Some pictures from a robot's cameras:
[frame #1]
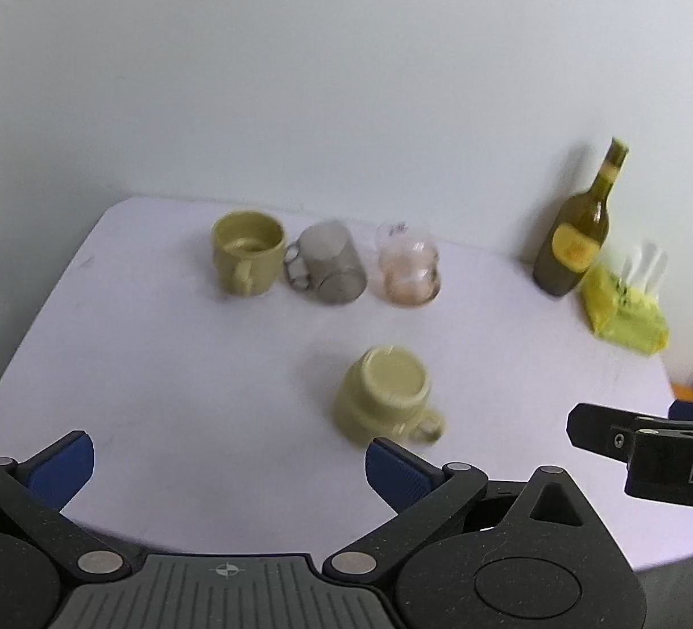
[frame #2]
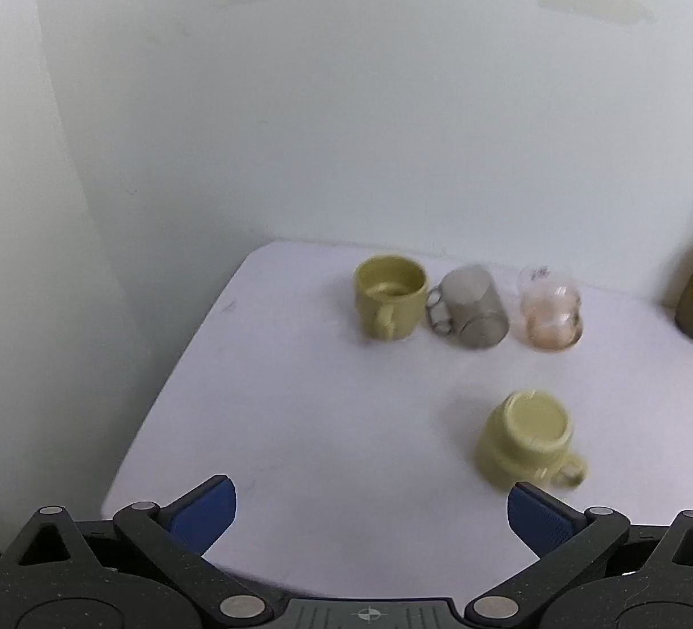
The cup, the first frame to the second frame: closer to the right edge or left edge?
Right edge
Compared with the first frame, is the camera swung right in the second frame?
No
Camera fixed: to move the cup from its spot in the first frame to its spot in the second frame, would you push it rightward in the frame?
Yes
